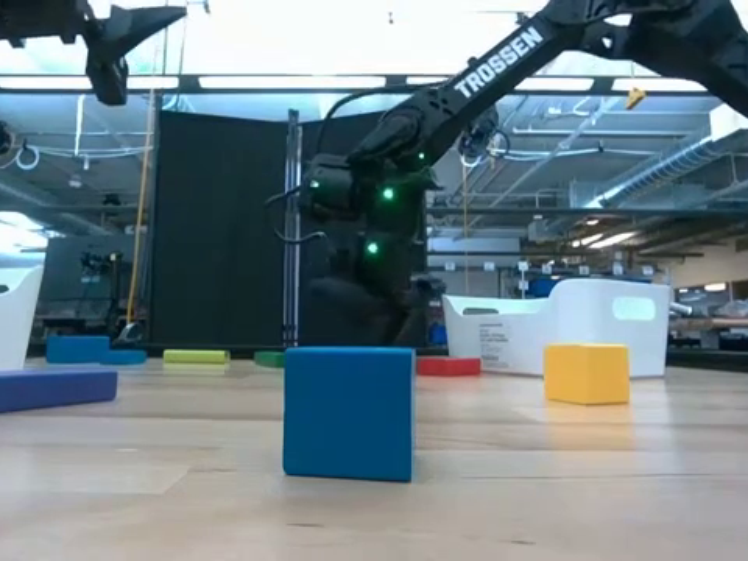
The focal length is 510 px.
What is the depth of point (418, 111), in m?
0.512
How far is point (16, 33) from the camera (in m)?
0.423
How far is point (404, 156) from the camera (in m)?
0.519
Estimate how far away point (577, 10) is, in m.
0.469
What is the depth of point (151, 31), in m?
0.454
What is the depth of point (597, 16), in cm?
45.6
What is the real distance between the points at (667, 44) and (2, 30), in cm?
56.6
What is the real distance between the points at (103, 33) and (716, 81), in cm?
54.1
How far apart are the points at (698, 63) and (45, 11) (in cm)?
55.0
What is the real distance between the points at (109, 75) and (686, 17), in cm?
50.4
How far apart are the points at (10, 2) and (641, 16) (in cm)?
52.5
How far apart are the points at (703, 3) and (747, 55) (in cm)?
5.5
